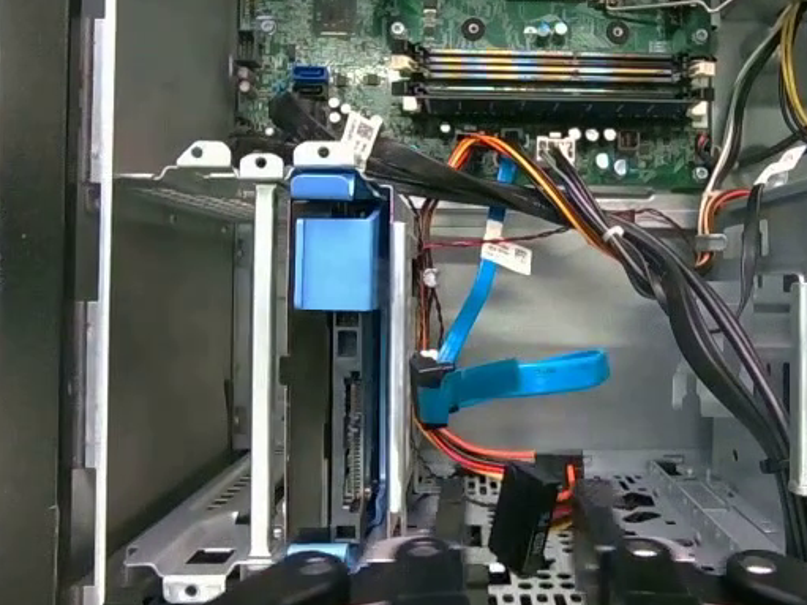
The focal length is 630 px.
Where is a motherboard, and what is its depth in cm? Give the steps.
Location: (435, 7)
Edges: (240, 34), (713, 34)
Apparent size = 713 − 240 = 473 px
Actual size ≈ 24.1 cm
Distance = focal length × actual size ÷ apparent size = 630 × 24.1 ÷ 473 = 32.1 cm
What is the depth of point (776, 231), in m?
0.258
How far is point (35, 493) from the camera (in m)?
0.159
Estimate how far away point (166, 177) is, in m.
0.182
